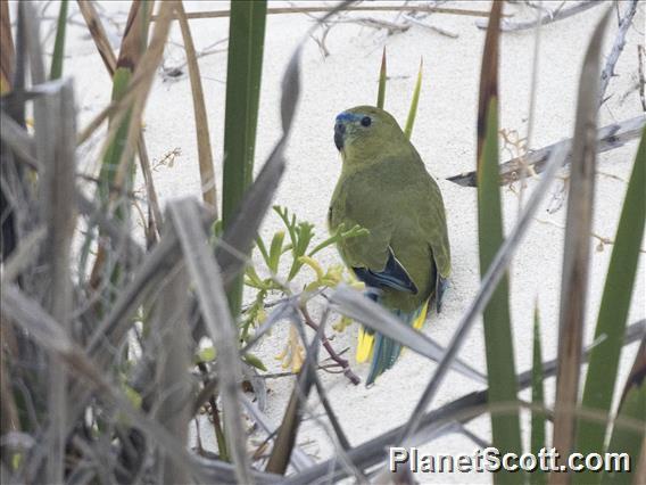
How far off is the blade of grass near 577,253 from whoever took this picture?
Around 99.0 cm.
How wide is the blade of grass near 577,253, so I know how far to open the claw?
Around 1.3 cm.
